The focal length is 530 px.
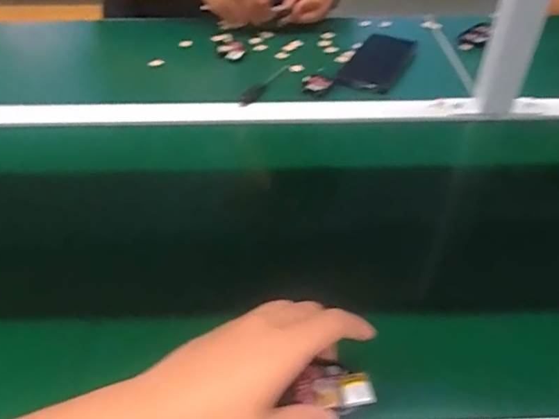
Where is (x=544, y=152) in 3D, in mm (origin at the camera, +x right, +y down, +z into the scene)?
(339, -73, 681)

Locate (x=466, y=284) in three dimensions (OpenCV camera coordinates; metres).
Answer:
(0.252, 0.101, 0.716)

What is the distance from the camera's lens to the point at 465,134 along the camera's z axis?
2.361ft

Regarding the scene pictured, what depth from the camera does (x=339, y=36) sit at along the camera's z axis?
884 millimetres

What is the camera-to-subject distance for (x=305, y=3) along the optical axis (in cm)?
86.2

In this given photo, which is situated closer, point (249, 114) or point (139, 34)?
point (249, 114)

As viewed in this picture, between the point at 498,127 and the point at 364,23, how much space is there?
1.135ft

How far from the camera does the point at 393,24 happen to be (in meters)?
0.912

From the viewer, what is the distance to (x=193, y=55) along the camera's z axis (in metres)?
0.844

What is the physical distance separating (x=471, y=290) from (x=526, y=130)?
0.731 feet

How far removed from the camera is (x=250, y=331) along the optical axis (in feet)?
1.048

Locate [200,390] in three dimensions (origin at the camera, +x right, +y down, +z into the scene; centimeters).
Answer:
(-4.5, 10.3, 30.0)

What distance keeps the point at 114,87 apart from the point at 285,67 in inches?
12.43

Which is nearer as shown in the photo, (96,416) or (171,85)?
(96,416)

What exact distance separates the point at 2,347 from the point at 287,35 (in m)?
0.639

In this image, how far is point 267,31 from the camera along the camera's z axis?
89.3cm

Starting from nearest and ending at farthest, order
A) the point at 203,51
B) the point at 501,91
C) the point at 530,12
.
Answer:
the point at 530,12, the point at 501,91, the point at 203,51

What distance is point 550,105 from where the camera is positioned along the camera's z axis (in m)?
0.705

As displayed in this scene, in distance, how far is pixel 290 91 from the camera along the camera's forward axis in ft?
2.411

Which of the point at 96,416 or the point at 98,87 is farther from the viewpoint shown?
the point at 98,87

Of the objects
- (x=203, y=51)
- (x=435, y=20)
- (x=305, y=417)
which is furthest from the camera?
(x=435, y=20)

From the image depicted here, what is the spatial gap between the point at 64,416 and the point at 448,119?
1.955ft

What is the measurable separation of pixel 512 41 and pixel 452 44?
0.249m
